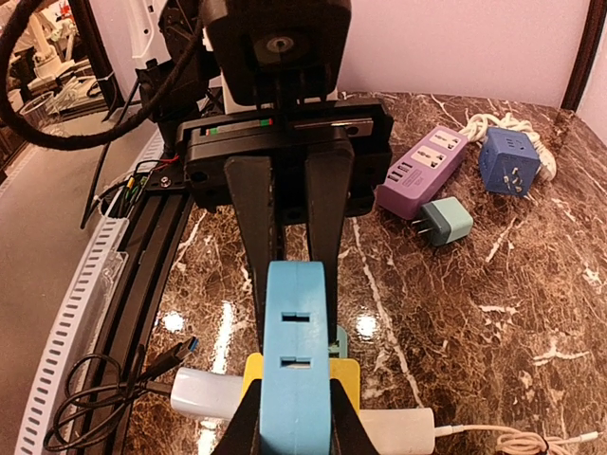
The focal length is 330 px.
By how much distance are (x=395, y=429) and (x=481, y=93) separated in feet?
2.109

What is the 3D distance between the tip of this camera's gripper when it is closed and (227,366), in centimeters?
17.2

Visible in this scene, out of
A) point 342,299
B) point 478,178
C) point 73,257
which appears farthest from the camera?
point 478,178

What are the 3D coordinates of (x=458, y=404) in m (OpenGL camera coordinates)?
(0.126, -0.135, -0.204)

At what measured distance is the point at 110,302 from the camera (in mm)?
293

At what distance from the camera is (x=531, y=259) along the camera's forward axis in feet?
0.914

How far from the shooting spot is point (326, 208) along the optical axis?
0.124m

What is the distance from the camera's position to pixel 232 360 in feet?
0.815

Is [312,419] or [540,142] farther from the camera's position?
[540,142]

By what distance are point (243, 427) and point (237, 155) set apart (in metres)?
0.100

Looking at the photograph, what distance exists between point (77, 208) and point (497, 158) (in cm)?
54.9

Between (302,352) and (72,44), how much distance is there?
172.96 inches

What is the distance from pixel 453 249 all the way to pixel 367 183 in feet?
0.603

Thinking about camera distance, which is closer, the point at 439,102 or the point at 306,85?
the point at 306,85

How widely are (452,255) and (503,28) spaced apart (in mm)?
488

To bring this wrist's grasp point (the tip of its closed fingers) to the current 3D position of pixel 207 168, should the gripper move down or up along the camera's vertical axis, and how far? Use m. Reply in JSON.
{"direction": "up", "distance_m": 0.077}

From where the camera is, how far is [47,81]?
0.847 m

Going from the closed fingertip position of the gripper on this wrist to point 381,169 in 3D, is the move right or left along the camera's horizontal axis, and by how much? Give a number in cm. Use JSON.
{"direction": "right", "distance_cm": 4.4}

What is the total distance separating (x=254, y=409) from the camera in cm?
7.4

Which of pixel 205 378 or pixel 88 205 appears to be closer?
pixel 205 378

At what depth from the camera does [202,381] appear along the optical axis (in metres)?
0.161

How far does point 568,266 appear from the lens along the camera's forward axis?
0.870 feet

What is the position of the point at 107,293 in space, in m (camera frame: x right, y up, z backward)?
(-0.194, -0.067, -0.296)

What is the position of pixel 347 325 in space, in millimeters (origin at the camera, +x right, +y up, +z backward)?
(44, -81, -261)

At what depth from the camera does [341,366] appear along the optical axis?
0.506 feet

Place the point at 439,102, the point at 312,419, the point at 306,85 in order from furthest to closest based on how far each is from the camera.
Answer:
the point at 439,102 > the point at 306,85 > the point at 312,419

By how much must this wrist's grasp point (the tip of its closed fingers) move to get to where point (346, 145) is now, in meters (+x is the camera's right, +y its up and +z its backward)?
(0.021, 0.086, -0.035)
